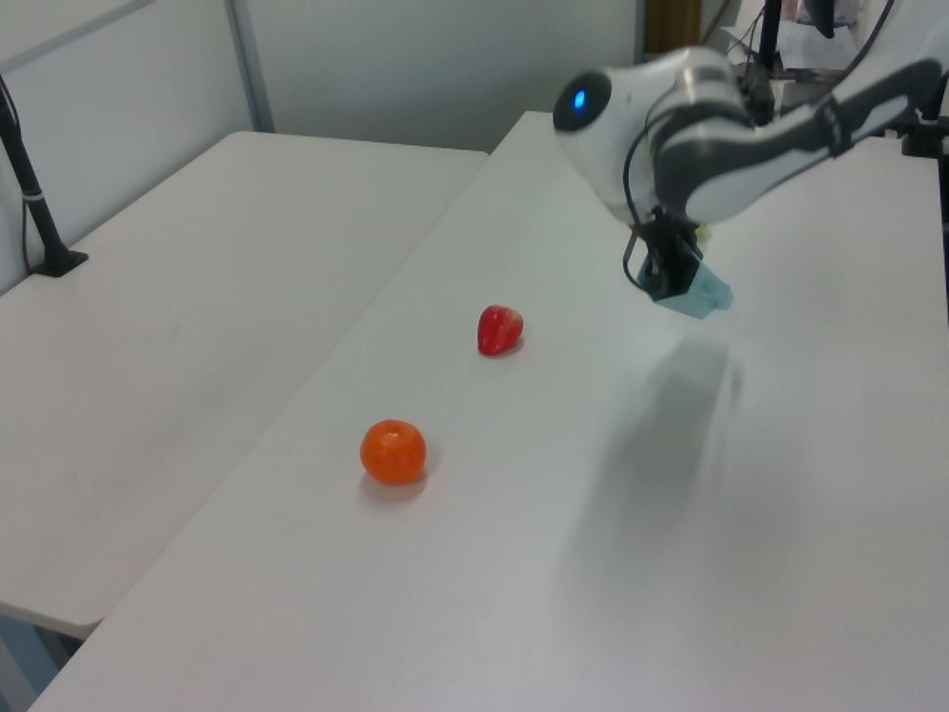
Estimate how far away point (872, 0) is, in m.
0.804
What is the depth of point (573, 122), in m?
0.872
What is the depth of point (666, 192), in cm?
84.9
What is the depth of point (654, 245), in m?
1.053
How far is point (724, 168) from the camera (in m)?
0.813
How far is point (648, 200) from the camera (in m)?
0.962
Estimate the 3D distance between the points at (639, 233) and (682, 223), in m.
0.049
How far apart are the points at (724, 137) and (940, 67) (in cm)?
18.9
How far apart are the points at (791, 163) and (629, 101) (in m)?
0.161
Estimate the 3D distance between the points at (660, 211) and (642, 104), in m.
0.141
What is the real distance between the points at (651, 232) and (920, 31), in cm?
33.9
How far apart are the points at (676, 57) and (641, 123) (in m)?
0.070
